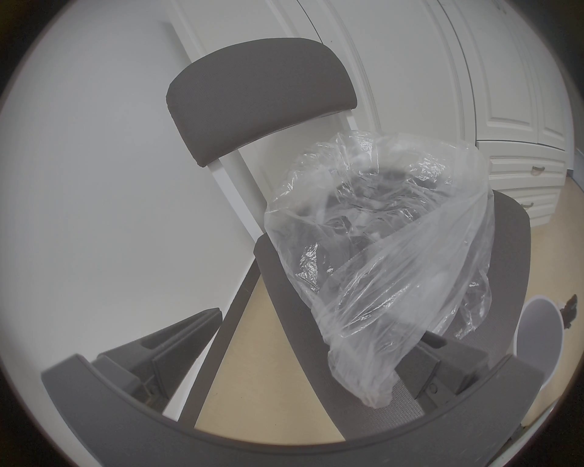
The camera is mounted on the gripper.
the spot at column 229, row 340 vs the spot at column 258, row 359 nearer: The spot at column 258, row 359
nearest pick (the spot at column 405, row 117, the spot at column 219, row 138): The spot at column 219, row 138
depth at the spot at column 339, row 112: 12.8 in
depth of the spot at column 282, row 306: 7.0 in
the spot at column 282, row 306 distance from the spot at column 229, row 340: 25.2 in
